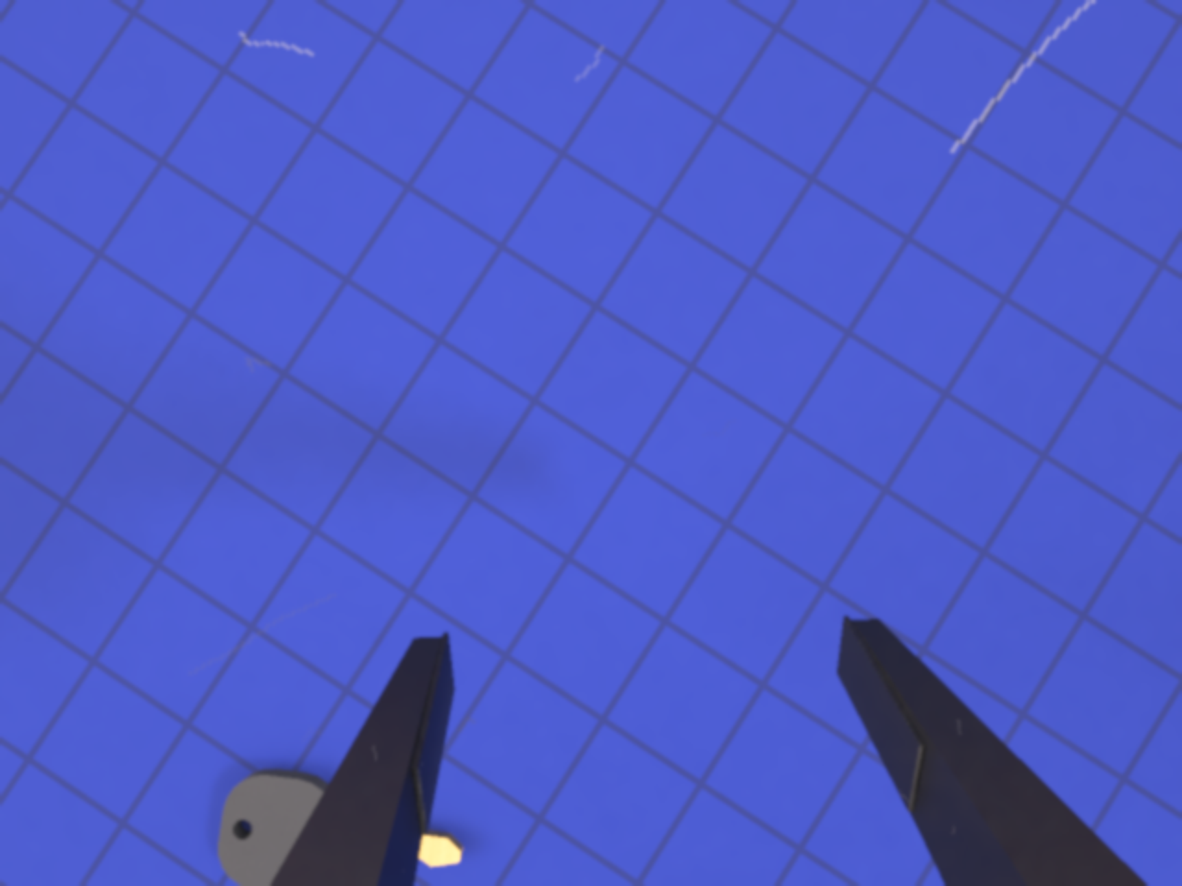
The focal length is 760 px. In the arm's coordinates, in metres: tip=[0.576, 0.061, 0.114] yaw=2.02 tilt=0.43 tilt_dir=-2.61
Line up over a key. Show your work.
Key: pixel (279, 824)
Where the gripper would land: (632, 599)
Error right in the image ≈ -0.073 m
Error up in the image ≈ -0.041 m
Image right, in the arm's axes = (cos(yaw), sin(yaw)) = (cos(2.02), sin(2.02)) = (-0.434, 0.901)
Image up, in the arm's axes = (-sin(yaw), cos(yaw)) = (-0.901, -0.434)
Move = error right * image right + error up * image up = -0.073 * (-0.434, 0.901) + (-0.041) * (-0.901, -0.434) = (0.069, -0.048) m
Goal = tip + move = (0.576, 0.061) + (0.069, -0.048) = (0.645, 0.013) m
Length of the move = sqrt(0.069^2 + (-0.048)^2) = 0.084 m
Lined up already (within 0.02 m)? 0.084 >= 0.02, so no
